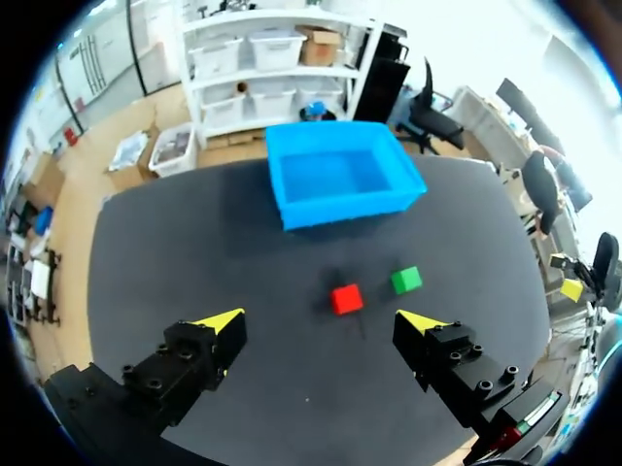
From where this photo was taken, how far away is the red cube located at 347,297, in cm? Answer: 24.5 centimetres.
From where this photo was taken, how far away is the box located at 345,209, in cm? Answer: 28.8 centimetres.
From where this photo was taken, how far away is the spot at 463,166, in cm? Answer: 47.2 centimetres.
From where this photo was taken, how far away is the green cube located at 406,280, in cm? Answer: 26.7 centimetres.
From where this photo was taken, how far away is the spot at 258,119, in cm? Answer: 121.7 centimetres.
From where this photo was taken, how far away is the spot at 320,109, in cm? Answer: 115.8 centimetres.
